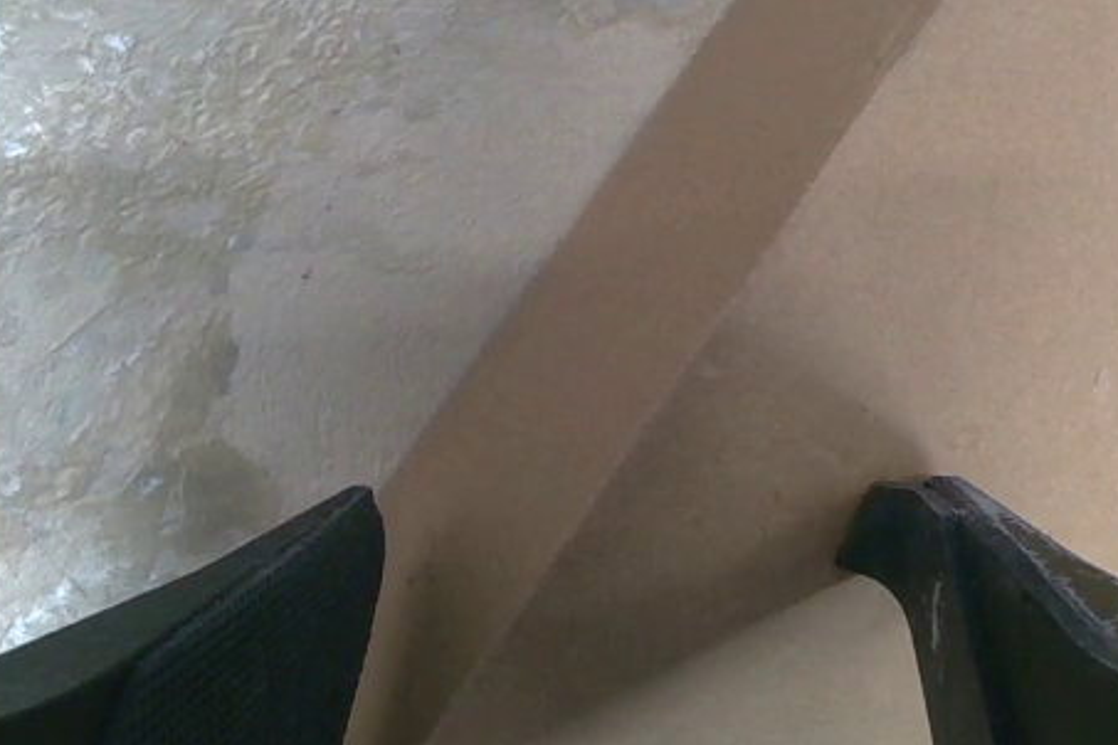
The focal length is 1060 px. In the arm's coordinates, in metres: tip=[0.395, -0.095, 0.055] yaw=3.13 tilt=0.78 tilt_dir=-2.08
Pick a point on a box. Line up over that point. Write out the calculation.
Box: at (939, 252)
Spot straight below the gripper: (655, 496)
Offset right in the image ≈ 0.035 m
Offset up in the image ≈ 0.034 m
Image right, in the arm's axes = (cos(yaw), sin(yaw)) = (cos(3.13), sin(3.13)) = (-1.000, 0.012)
Image up, in the arm's axes = (-sin(yaw), cos(yaw)) = (-0.012, -1.000)
Move = offset right × image right + offset up × image up = 0.035 × (-1.000, 0.012) + 0.034 × (-0.012, -1.000) = (-0.035, -0.034) m
New position = tip + move = (0.395, -0.095) + (-0.035, -0.034) = (0.360, -0.129) m
Length of the move = √((-0.035)² + (-0.034)²) = 0.049 m
Lined up before moving (within 0.02 m)? 0.049 ≥ 0.02, so no
